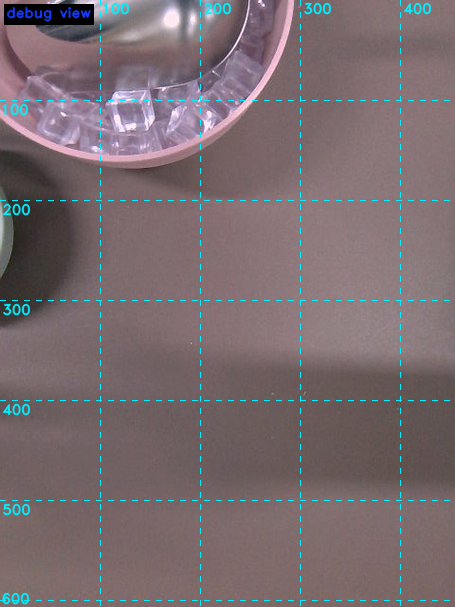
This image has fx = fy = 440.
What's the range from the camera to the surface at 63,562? roughly 33.7 cm
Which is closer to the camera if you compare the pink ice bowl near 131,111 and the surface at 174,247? the pink ice bowl near 131,111
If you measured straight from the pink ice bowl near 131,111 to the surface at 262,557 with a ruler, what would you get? roughly 33.8 cm
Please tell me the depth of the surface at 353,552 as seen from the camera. roughly 34.3 cm
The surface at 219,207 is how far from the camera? roughly 34.0 cm
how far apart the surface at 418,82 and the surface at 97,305 roughly 30.7 cm
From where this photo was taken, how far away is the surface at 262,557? roughly 34.1 cm
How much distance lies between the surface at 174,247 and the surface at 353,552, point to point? roughly 27.6 cm
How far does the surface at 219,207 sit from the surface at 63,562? roughly 30.0 cm
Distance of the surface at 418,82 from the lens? roughly 34.5 cm
